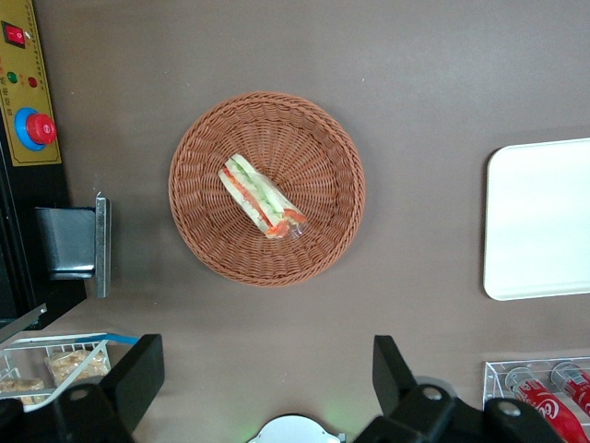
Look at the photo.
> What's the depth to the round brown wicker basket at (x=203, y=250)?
Roughly 56.0 centimeters
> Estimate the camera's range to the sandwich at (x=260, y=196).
Roughly 48.8 centimeters
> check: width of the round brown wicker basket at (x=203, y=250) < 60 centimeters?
Yes
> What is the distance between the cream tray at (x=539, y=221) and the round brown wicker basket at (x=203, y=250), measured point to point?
Roughly 55.3 centimeters
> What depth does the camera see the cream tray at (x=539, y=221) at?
Roughly 59.0 centimeters
